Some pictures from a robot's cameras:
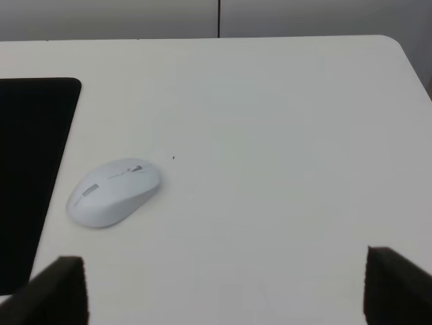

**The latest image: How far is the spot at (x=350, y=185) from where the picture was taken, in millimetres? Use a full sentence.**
The spot at (x=350, y=185) appears at a camera distance of 475 mm.

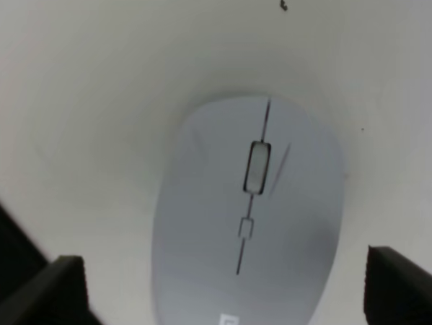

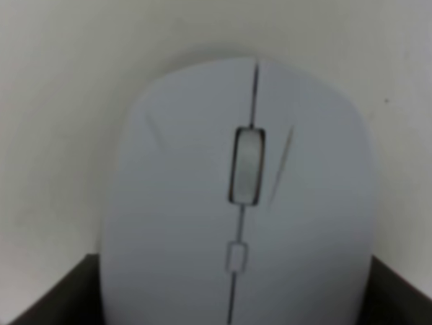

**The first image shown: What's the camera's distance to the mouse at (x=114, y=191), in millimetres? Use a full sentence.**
The camera is separated from the mouse at (x=114, y=191) by 451 mm.

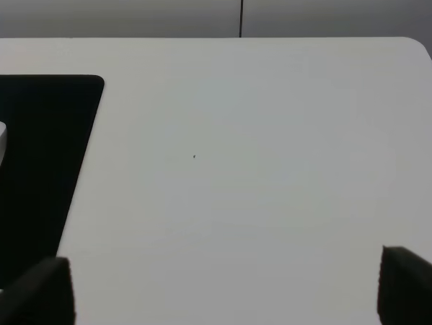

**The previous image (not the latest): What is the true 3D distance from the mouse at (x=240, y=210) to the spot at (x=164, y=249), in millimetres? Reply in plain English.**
Straight-line distance, the mouse at (x=240, y=210) to the spot at (x=164, y=249): 19 mm.

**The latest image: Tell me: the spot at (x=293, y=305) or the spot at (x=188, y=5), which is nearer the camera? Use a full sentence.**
The nearer to the camera, of the spot at (x=293, y=305) and the spot at (x=188, y=5), is the spot at (x=293, y=305).

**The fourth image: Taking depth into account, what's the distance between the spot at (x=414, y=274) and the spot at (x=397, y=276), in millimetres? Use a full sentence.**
The vector from the spot at (x=414, y=274) to the spot at (x=397, y=276) has a length of 8 mm.

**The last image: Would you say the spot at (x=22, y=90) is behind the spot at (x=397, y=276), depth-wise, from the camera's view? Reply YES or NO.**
YES

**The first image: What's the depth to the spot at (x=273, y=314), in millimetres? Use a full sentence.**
Looking through the camera, the spot at (x=273, y=314) is about 383 mm away.

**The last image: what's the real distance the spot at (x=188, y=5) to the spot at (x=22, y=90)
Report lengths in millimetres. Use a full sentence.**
The vector from the spot at (x=188, y=5) to the spot at (x=22, y=90) has a length of 296 mm.

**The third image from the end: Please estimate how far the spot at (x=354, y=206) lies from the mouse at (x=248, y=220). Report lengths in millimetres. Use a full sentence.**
The 3D distance between the spot at (x=354, y=206) and the mouse at (x=248, y=220) comes to 41 mm.

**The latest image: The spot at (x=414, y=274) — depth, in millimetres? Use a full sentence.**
Relative to the camera, the spot at (x=414, y=274) sits at a depth of 101 mm.

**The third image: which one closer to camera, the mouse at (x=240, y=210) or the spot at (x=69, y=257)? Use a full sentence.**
Of the mouse at (x=240, y=210) and the spot at (x=69, y=257), the camera is closer to the mouse at (x=240, y=210).

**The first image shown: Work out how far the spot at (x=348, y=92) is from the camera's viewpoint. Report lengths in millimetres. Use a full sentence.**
Relative to the camera, the spot at (x=348, y=92) sits at a depth of 576 mm.

